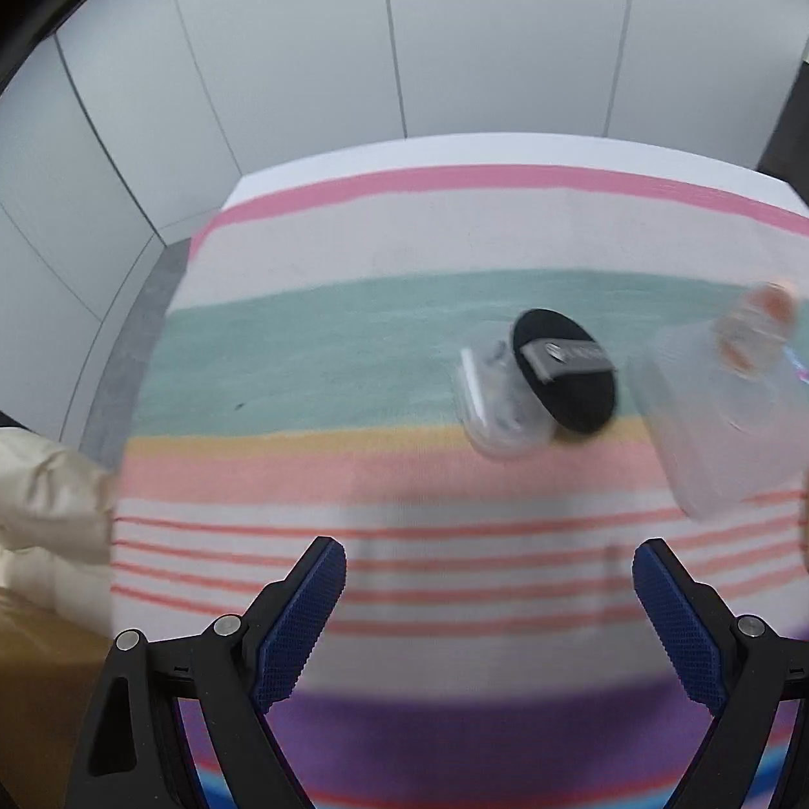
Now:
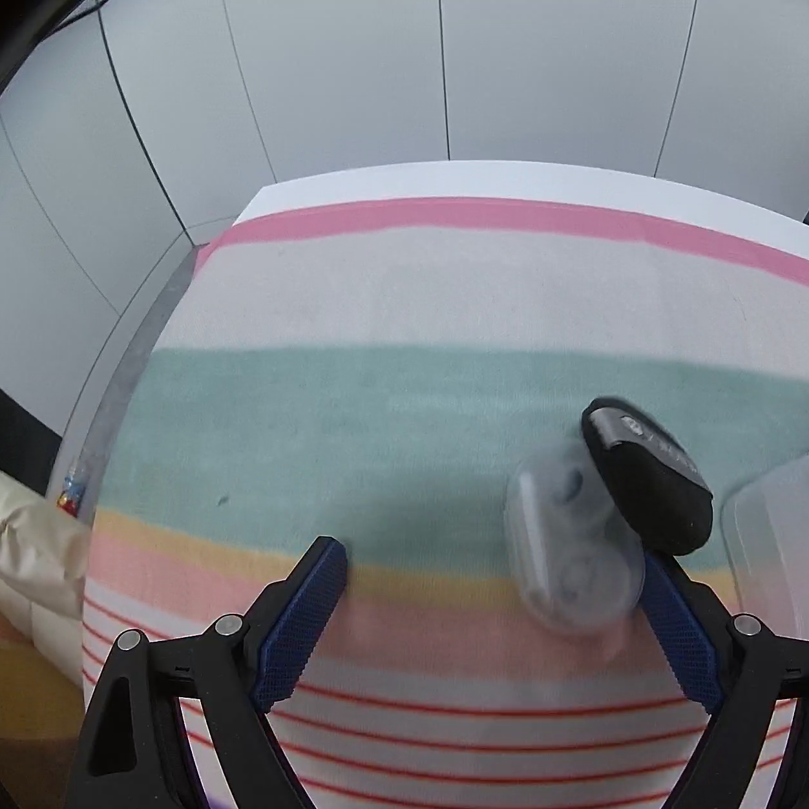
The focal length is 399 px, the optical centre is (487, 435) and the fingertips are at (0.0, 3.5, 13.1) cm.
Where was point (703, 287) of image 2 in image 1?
[614, 217]
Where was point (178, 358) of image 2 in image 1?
[192, 315]
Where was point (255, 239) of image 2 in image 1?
[244, 218]
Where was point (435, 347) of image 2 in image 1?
[397, 277]
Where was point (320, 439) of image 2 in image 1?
[314, 351]
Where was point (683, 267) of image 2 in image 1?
[598, 204]
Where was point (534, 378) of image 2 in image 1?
[472, 290]
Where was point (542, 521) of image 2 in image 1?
[478, 376]
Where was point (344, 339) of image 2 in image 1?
[328, 281]
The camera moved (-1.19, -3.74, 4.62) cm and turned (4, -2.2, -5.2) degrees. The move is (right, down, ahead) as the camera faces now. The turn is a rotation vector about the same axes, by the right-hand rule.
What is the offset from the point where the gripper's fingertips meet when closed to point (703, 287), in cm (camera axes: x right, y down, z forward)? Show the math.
Same point in image 1: (614, 217)
Lens distortion: too large to triangulate
Estimated depth ≈ 17.5 cm
Right of the camera ≈ 11.2 cm
Down from the camera ≈ -7.7 cm
Offset = (right, down, depth) - fingertips = (11.2, -7.7, 17.5) - (0.0, 3.5, 13.1) = (11.2, -11.2, 4.4) cm
Between the fingers? no
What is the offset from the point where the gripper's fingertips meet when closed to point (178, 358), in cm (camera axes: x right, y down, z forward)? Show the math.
Same point in image 1: (192, 315)
Lens distortion: too large to triangulate
Estimated depth ≈ 15.4 cm
Right of the camera ≈ -15.6 cm
Down from the camera ≈ -3.9 cm
Offset = (right, down, depth) - fingertips = (-15.6, -3.9, 15.4) - (0.0, 3.5, 13.1) = (-15.6, -7.4, 2.3) cm
Between the fingers? no
